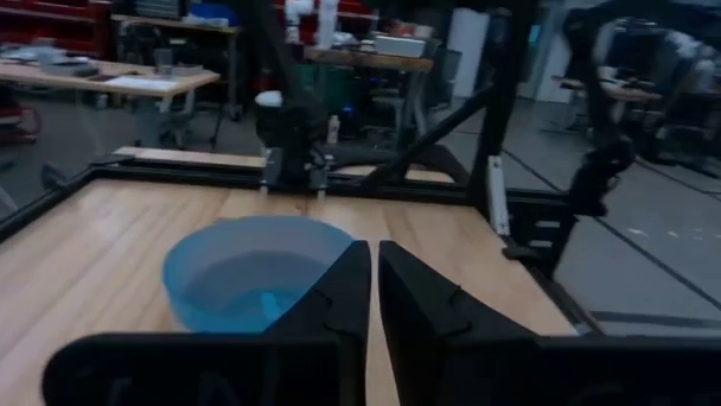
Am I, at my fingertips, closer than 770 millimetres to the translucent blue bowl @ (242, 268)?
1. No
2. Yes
2
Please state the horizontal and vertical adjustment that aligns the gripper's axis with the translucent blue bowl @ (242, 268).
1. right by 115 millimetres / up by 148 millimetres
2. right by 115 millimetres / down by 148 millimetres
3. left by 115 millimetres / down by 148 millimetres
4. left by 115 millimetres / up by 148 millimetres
3
